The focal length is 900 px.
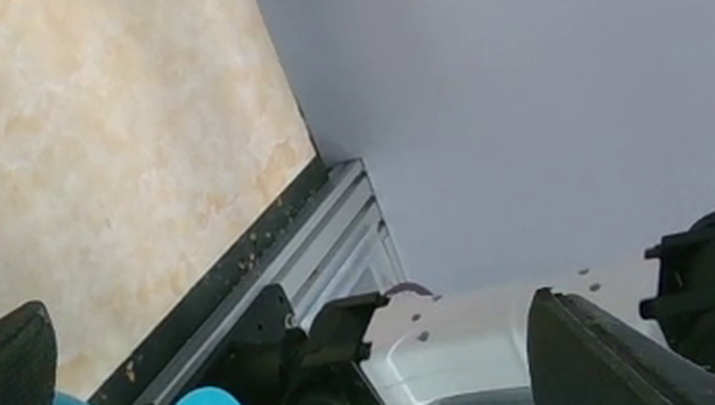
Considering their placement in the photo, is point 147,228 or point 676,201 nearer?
point 147,228

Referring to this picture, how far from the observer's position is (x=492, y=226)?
92.2cm

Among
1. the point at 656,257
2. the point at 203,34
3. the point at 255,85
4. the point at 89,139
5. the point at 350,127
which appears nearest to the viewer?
the point at 656,257

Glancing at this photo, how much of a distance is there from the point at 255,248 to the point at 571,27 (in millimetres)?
338

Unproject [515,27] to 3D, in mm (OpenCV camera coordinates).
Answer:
(141, -158, 816)

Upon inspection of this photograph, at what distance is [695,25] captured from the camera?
29.93 inches

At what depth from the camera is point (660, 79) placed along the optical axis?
0.792 meters

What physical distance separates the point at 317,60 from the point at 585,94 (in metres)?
0.263

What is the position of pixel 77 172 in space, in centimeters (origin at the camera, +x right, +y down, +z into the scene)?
(-18.9, -2.0, 59.0)

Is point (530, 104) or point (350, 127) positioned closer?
point (530, 104)

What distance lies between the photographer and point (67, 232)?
576 mm

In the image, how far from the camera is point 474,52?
83.9 cm

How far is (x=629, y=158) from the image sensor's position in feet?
2.743

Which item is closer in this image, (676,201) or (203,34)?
(203,34)

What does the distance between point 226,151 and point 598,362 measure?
64.1cm

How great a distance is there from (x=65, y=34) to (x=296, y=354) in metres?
0.276

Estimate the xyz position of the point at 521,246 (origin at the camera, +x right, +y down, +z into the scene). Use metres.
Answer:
(0.166, 0.045, 0.923)

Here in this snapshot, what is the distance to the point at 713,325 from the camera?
1.497 feet

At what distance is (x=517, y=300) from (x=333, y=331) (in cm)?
13.7

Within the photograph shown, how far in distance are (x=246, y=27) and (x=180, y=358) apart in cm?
30.6

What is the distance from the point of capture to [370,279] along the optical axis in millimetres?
921

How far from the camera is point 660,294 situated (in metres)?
0.493

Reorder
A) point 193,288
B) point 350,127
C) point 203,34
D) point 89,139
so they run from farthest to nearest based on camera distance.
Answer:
point 350,127 → point 203,34 → point 193,288 → point 89,139
